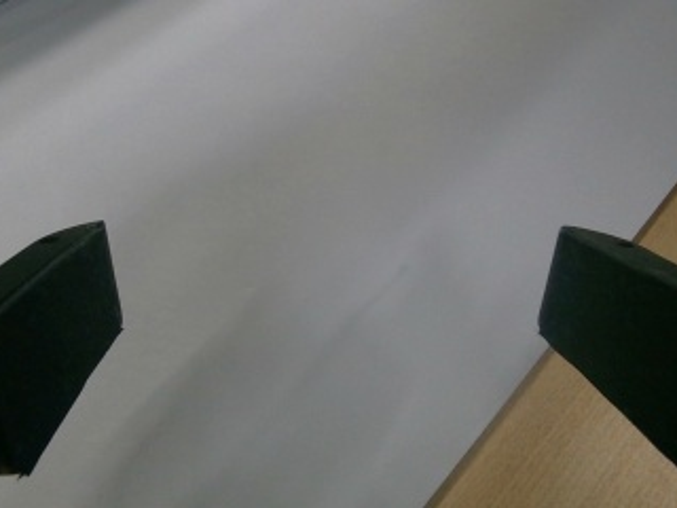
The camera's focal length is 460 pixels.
depth from camera for the point at (474,39)
Measure in cm. Answer in a sentence.
The point at (474,39) lies at roughly 19 cm from the camera.
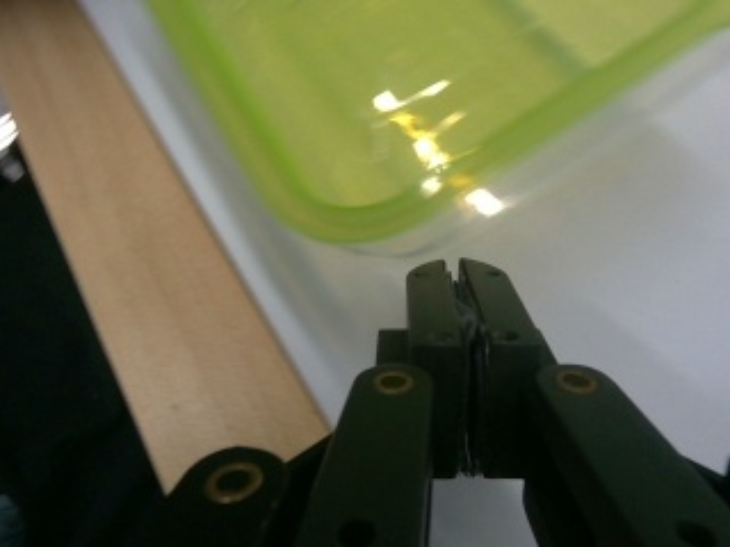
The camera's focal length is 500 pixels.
depth from camera for the point at (708,402)
Measure in cm. Answer in a sentence.
The point at (708,402) lies at roughly 11 cm from the camera.
